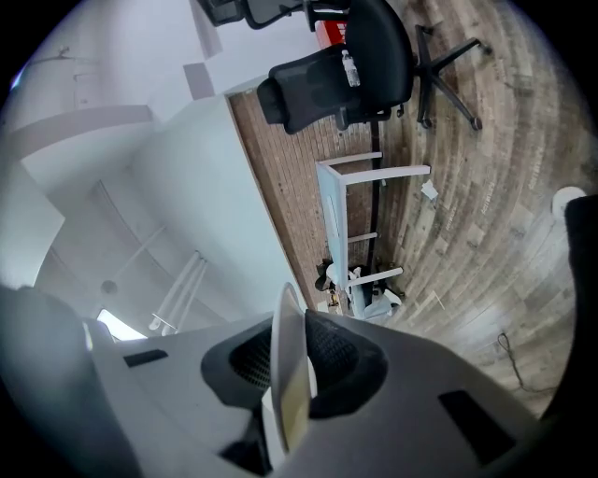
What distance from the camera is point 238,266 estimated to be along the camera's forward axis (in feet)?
7.347

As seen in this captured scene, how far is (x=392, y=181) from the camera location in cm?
127.9

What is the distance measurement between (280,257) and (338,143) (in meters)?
1.684

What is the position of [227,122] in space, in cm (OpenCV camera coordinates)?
(-68.3, -116.3, 103.6)

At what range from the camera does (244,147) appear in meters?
1.236

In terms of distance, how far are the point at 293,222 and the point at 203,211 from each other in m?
1.222

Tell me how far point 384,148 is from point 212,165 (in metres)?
1.874

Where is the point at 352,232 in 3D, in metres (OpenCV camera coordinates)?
(0.819, -0.146, 2.033)

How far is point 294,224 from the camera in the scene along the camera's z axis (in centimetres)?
193.8

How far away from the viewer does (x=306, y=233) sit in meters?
2.039

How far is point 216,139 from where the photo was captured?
1.122 metres

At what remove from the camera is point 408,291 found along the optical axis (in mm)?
1317

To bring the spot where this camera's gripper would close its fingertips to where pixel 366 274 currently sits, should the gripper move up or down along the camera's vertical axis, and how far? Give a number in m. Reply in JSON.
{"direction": "down", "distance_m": 0.395}

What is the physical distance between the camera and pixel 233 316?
2.967m

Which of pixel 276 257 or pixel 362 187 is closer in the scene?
pixel 362 187

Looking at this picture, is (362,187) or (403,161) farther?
(362,187)

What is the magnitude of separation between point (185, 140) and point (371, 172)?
1.825 metres

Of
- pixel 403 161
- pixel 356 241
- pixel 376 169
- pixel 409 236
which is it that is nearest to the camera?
pixel 403 161

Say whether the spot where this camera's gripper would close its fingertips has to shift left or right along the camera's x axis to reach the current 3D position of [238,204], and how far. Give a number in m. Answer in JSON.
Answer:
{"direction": "left", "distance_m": 0.706}

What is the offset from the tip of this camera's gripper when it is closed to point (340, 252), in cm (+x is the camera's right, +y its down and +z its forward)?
(36.6, 3.1, 105.7)

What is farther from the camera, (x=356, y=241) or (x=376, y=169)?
(x=356, y=241)

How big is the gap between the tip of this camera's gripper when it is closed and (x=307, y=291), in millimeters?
3045

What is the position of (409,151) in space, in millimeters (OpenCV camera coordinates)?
(946, -773, 888)

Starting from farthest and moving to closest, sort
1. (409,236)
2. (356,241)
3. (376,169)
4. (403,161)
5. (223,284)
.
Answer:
1. (223,284)
2. (356,241)
3. (376,169)
4. (409,236)
5. (403,161)

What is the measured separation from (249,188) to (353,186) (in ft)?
4.077

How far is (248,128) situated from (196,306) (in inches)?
113.48

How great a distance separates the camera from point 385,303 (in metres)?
1.464
